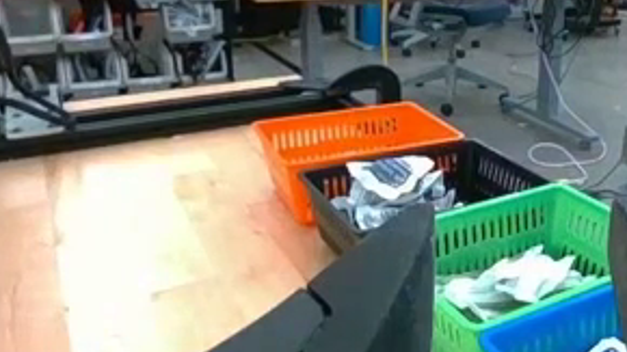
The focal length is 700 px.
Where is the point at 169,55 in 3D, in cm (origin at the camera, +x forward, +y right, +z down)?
(226.2, -43.2, -37.8)

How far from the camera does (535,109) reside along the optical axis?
2954 millimetres

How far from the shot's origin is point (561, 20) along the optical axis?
2763 mm

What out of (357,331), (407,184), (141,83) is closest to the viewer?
(357,331)

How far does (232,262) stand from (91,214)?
0.150 m

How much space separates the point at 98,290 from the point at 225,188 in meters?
0.170

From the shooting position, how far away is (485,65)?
11.529 ft

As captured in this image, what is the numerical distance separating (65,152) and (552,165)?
2.062 m

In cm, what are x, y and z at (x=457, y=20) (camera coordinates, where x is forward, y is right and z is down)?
(300.5, 63.2, -68.7)

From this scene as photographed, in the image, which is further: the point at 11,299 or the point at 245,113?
the point at 245,113

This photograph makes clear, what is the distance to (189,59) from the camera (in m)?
2.287

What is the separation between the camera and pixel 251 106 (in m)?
0.798

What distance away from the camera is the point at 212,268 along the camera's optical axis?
0.505 m

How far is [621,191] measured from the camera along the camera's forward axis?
2.239 m

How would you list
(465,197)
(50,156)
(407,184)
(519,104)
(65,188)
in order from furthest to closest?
1. (519,104)
2. (50,156)
3. (65,188)
4. (465,197)
5. (407,184)

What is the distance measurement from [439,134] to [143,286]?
10.04 inches

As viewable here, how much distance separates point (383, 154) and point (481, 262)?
0.128 metres

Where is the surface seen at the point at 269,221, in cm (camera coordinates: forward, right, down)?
(57.1, -3.2, 3.4)

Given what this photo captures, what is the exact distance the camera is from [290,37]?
4266mm

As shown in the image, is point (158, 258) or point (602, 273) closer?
point (602, 273)

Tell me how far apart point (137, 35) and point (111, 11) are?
0.352ft

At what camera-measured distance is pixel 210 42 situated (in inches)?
88.79
